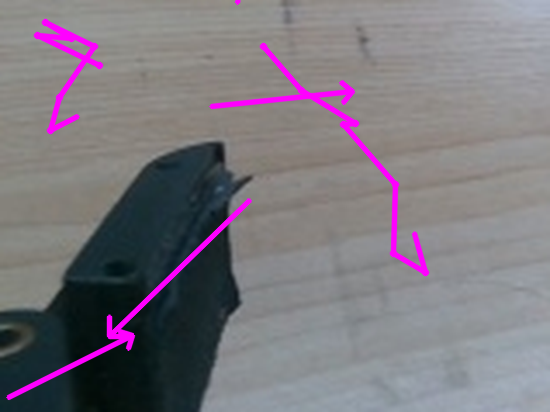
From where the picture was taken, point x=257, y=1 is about 0.23 meters away.
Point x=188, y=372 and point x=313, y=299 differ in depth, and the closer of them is point x=188, y=372.
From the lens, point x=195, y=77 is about 0.21 meters away.
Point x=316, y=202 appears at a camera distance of 0.19 meters.
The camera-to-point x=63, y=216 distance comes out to 0.18 meters.
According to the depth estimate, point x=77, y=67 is 0.21 meters from the camera.
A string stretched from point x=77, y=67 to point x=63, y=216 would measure 0.05 meters.
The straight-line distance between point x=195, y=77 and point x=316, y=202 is 0.05 meters.
